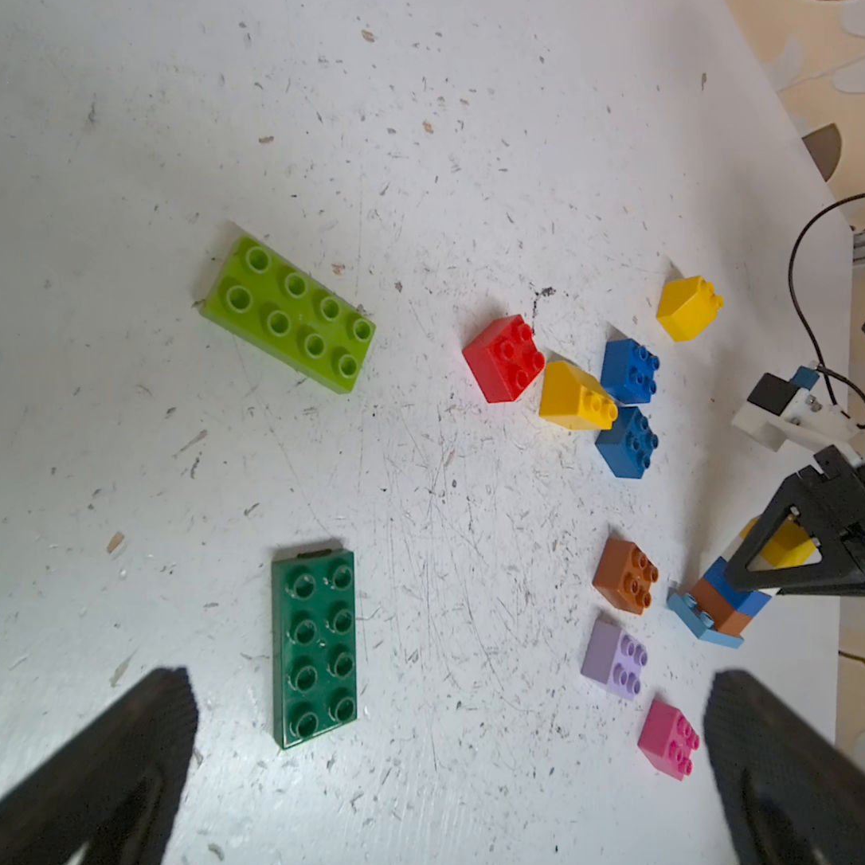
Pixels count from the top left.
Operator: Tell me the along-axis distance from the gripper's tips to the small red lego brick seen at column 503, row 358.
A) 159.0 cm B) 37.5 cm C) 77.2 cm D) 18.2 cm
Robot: D
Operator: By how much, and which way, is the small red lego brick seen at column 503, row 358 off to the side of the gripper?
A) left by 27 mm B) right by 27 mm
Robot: B
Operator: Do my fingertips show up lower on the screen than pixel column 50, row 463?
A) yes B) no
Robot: A
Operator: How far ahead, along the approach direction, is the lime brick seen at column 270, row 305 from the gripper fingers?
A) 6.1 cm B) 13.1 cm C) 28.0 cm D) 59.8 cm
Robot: B
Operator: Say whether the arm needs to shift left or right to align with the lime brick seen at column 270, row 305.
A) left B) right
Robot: A
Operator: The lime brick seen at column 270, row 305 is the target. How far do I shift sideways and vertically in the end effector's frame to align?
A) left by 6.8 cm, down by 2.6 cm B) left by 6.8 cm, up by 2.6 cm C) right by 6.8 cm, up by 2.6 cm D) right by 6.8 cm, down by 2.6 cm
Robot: B
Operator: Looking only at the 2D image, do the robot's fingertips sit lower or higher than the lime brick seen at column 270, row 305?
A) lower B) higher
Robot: A
